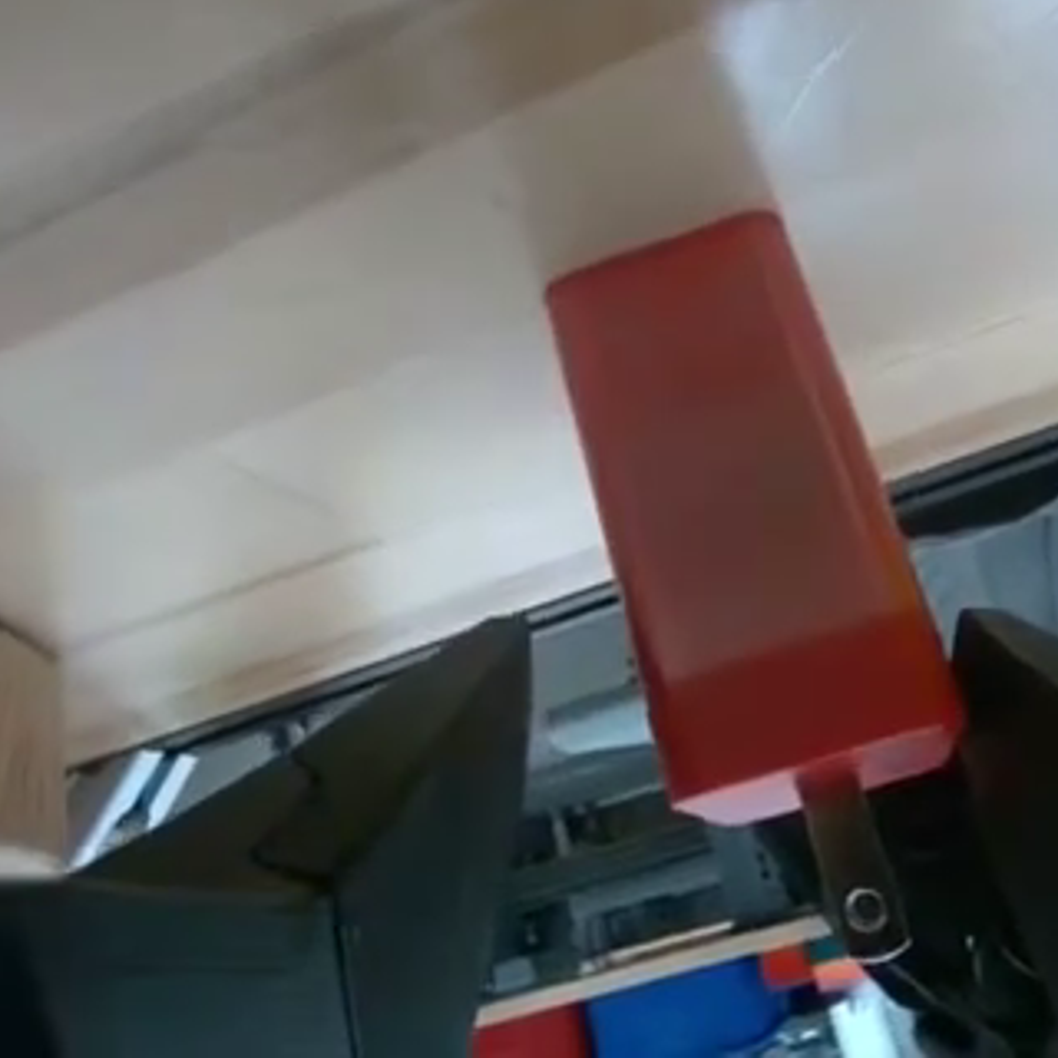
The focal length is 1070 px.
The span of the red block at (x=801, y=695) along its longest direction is 5.6cm.
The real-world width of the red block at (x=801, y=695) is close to 2.6cm.
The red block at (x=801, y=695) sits 9.4cm from the camera.
